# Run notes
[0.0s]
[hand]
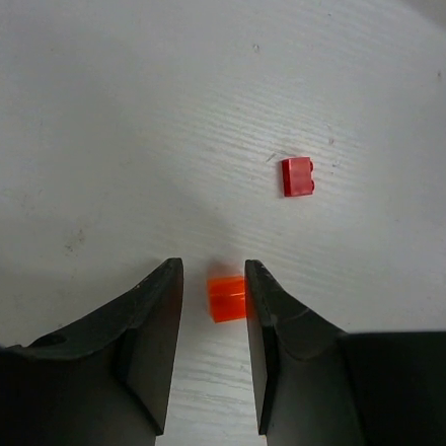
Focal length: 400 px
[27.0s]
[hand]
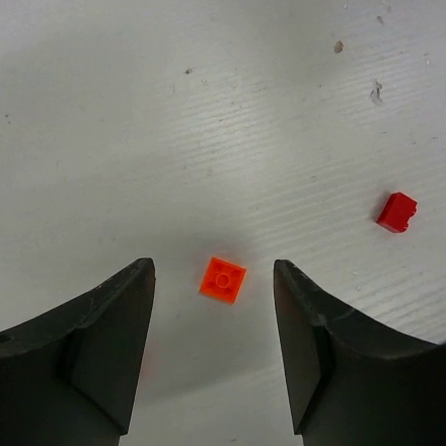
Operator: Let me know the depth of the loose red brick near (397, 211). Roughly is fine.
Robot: ~7 inches
